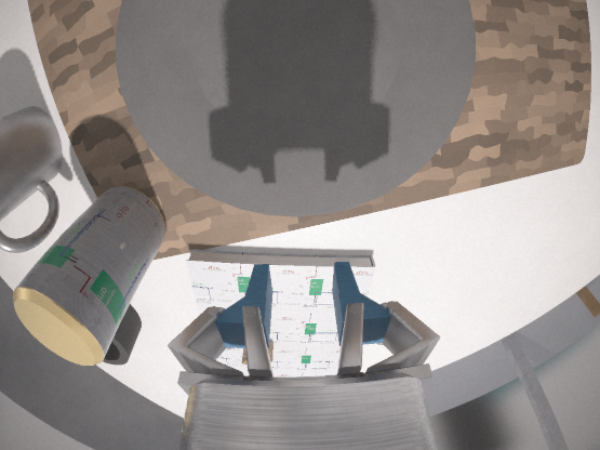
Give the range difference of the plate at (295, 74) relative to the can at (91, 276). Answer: 2.9 cm
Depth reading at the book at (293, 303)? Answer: 24.3 cm
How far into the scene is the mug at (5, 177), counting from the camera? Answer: 11.4 cm
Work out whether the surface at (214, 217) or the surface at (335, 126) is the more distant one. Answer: the surface at (214, 217)
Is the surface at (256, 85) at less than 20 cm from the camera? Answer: yep
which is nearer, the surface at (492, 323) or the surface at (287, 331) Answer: the surface at (287, 331)
